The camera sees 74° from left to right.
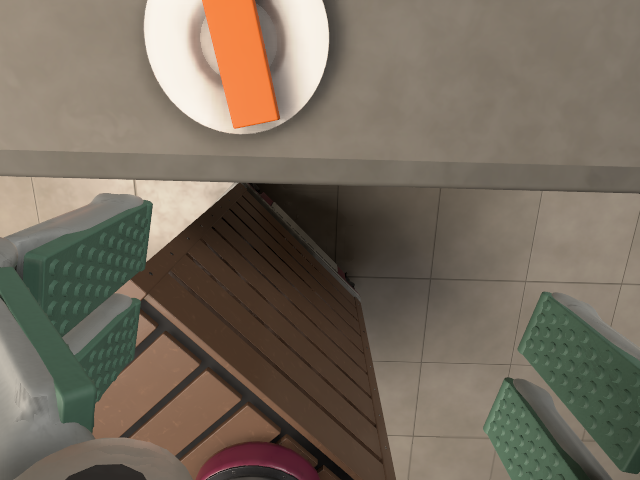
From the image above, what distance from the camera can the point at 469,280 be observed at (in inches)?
55.76

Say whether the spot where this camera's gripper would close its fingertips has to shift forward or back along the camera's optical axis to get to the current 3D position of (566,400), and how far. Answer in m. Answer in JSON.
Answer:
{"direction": "back", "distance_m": 0.023}

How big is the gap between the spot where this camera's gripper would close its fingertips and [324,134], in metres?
0.406

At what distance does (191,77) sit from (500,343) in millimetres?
1388

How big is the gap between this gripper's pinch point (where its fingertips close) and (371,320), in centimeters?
137.0

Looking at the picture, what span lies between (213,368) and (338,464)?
0.219m

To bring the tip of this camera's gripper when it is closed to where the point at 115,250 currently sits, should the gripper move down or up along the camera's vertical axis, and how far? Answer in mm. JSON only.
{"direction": "up", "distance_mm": 23}

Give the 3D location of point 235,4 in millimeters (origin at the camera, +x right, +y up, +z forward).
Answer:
(-84, 235, 423)

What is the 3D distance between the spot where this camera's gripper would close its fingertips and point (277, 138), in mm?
409

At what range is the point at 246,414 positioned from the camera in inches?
21.75

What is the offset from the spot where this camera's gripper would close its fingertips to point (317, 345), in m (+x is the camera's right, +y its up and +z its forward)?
(-0.008, -0.172, 0.665)

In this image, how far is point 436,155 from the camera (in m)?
0.510

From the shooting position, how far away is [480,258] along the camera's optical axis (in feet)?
4.571

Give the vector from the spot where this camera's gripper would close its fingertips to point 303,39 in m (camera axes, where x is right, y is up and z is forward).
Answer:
(-0.022, 0.242, 0.332)

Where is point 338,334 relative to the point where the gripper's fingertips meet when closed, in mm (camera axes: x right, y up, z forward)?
(37, -181, 796)

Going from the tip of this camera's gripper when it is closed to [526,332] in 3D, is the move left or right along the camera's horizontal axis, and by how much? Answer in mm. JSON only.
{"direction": "right", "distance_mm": 57}

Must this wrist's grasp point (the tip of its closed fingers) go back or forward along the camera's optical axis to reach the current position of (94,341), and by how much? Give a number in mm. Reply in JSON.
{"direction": "back", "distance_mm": 26}

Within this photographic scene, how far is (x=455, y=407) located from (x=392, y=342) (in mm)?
366

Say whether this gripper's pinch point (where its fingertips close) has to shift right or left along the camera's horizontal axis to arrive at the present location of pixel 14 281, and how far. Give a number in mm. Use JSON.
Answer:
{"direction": "left", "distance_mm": 49}

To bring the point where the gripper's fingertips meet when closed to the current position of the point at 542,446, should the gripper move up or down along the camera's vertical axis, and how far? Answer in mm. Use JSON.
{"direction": "down", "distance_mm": 28}
